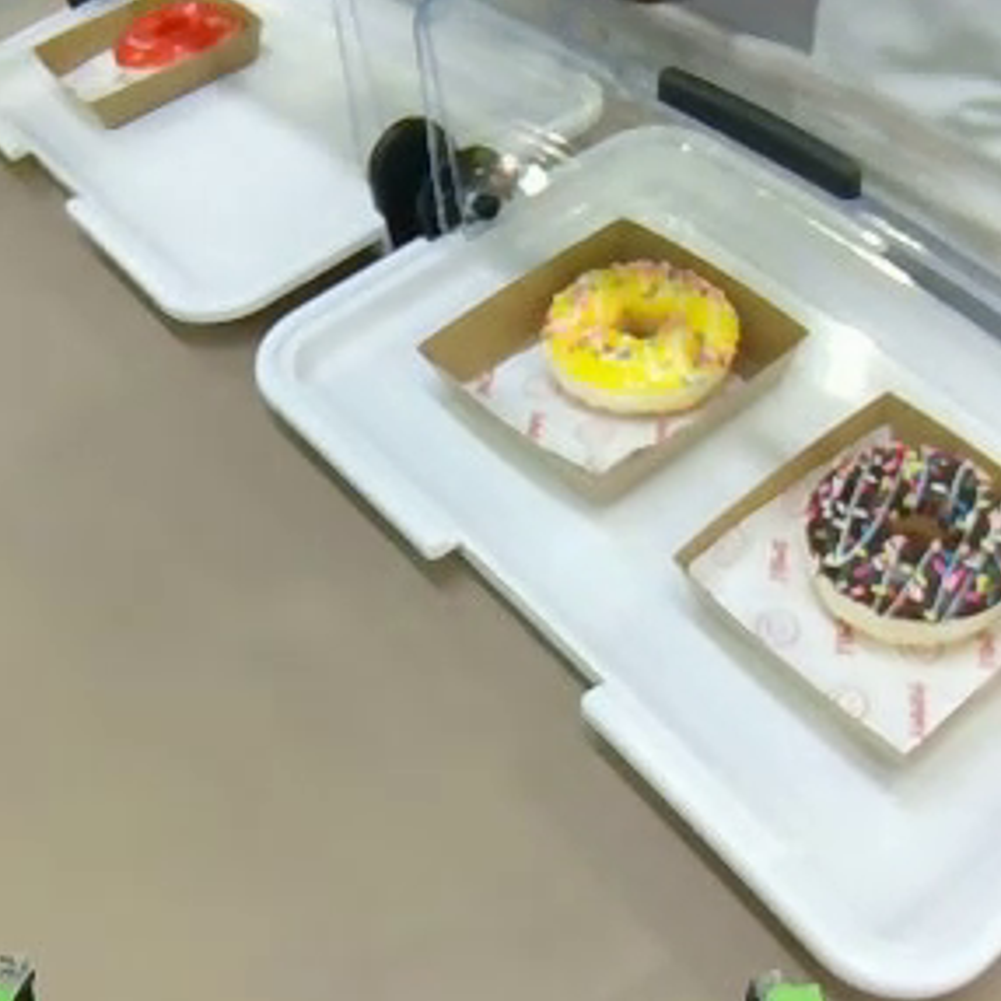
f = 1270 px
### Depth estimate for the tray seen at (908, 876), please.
~435 mm

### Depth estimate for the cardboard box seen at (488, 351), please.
~620 mm

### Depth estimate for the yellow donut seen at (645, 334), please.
~588 mm

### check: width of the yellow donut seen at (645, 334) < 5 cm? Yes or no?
no

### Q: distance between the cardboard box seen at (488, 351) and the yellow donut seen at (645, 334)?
~80 mm

